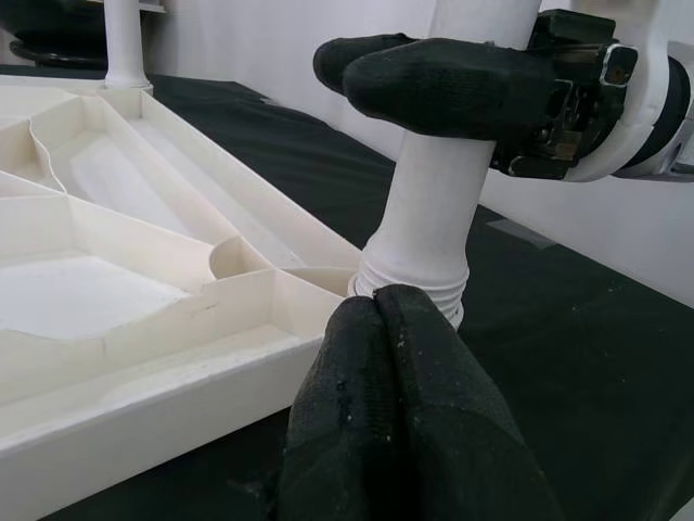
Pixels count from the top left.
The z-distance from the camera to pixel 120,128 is 15 in.
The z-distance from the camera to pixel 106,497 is 6 in.
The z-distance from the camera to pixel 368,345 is 3 in.
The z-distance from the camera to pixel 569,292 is 14 in.
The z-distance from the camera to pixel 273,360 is 7 in.
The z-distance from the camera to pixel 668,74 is 6 in.
